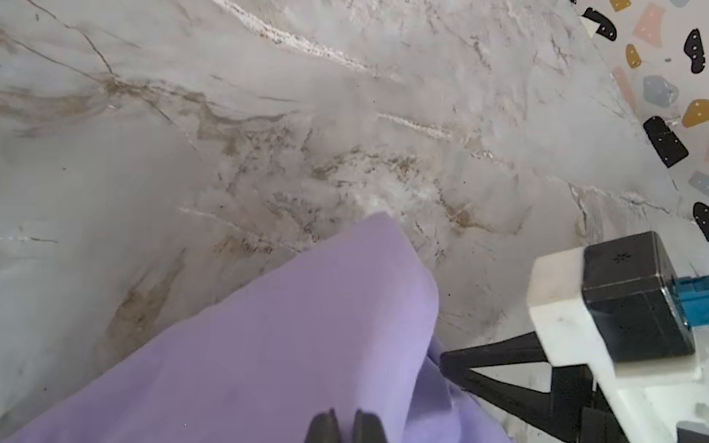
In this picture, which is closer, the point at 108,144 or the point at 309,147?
the point at 108,144

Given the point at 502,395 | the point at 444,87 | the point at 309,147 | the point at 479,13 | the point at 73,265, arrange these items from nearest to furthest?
the point at 73,265 → the point at 502,395 → the point at 309,147 → the point at 444,87 → the point at 479,13

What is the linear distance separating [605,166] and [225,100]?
36.3 cm

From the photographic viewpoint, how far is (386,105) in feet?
1.21

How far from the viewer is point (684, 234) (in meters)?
0.50

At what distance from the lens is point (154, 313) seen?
0.887 feet

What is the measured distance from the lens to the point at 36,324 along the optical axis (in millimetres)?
246

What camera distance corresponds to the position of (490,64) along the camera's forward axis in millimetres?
431

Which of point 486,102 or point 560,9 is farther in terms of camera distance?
point 560,9

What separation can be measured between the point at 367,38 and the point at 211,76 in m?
0.13

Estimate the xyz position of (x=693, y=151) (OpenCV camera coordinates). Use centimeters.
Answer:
(37.7, -7.5, 54.2)

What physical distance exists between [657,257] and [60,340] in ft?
0.85

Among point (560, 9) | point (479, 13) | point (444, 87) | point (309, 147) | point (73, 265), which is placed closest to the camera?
point (73, 265)

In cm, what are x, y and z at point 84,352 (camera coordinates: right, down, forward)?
(-13.5, 6.0, 25.3)

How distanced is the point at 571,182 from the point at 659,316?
316 mm

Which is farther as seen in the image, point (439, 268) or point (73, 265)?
point (439, 268)

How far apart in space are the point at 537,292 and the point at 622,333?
27mm

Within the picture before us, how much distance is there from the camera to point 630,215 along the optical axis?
0.47 m

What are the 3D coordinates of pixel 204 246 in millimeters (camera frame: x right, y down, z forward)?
(-87, 13, 289)

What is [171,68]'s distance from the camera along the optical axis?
0.988 feet

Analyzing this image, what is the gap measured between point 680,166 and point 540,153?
0.797 feet

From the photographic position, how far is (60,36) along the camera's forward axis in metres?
0.28

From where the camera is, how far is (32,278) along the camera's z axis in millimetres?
248
